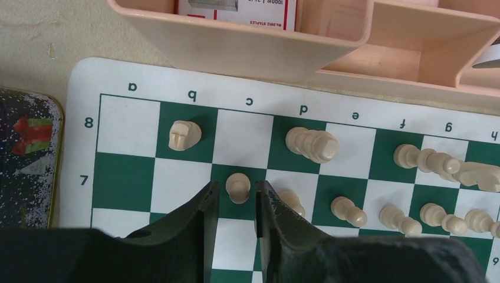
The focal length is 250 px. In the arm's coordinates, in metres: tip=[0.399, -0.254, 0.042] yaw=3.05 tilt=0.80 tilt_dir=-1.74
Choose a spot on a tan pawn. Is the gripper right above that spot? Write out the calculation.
Tan pawn: at (239, 188)
Going straight down, the gripper lands at: (239, 182)
Gap right in the picture ≈ 0.000 m
Gap up in the picture ≈ -0.004 m
Picture right, in the arm's axes = (cos(yaw), sin(yaw)) = (cos(3.05), sin(3.05)) = (-0.996, 0.091)
Picture up, in the arm's axes = (-sin(yaw), cos(yaw)) = (-0.091, -0.996)
Move = gap right · picture right + gap up · picture up = 0.000 · (-0.996, 0.091) + (-0.004) · (-0.091, -0.996) = (0.000, 0.004) m
Goal = tip + move = (0.399, -0.254) + (0.000, 0.004) = (0.399, -0.250) m
Distance to move = √(0.000² + 0.004²) = 0.004 m
Lined up (within 0.02 m)? 0.004 < 0.02, so yes
